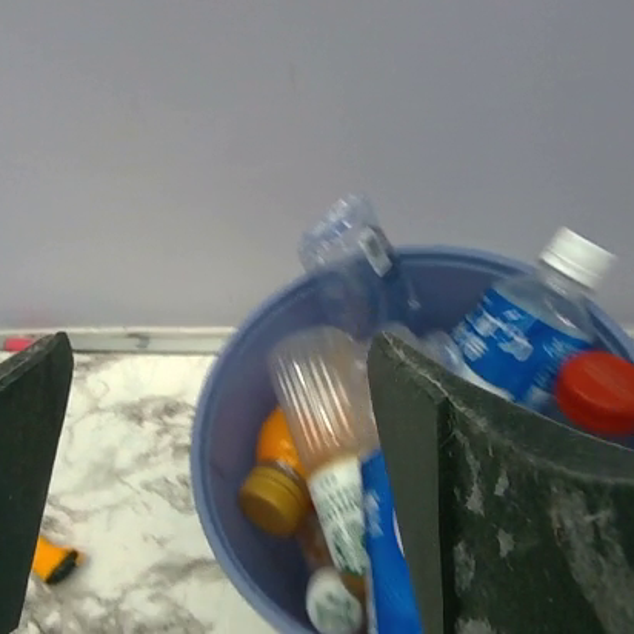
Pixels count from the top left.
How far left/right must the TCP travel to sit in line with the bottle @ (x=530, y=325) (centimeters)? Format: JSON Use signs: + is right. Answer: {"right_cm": 15.5}
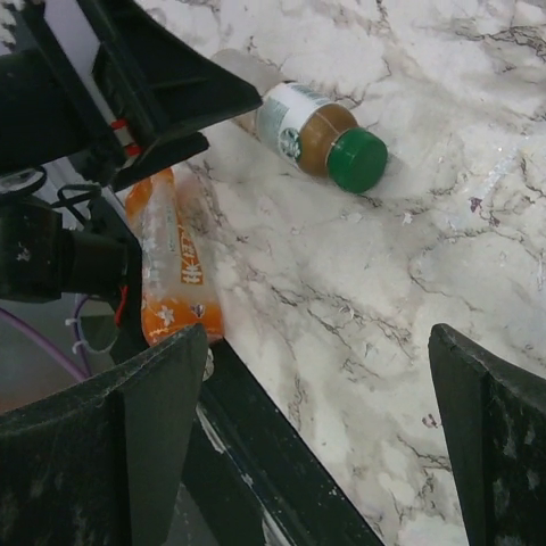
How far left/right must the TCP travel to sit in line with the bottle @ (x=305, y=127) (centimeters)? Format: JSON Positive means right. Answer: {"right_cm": -1.2}
